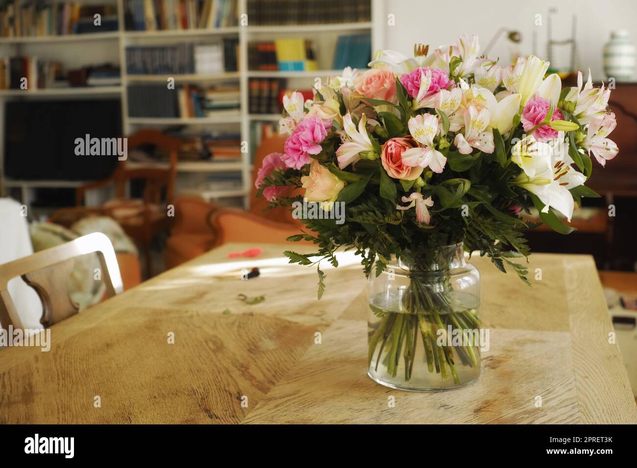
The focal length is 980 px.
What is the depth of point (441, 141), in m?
1.374
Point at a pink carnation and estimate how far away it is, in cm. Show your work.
Pixel: (434, 86)
Opposite edges: (400, 81), (452, 81)
Apparent span = 452 - 400 = 52 px
True span ≈ 7.4 cm
Depth = focal length * true span / apparent span = 980 * 7.4 / 52 = 139.5 cm
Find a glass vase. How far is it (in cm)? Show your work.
Pixel: (426, 323)
Opposite edges: (412, 389), (441, 248)
Apparent span = sqrt((441 - 412)^2 + (389 - 248)^2) = 144 px
True span ≈ 21.5 cm
Depth = focal length * true span / apparent span = 980 * 21.5 / 144 = 146.3 cm
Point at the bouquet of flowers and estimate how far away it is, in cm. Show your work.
Pixel: (435, 175)
Opposite edges: (285, 254), (604, 86)
Apparent span = sqrt((604 - 285)^2 + (254 - 86)^2) = 361 px
True span ≈ 51.7 cm
Depth = focal length * true span / apparent span = 980 * 51.7 / 361 = 140.3 cm
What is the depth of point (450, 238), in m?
1.431
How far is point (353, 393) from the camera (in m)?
1.465
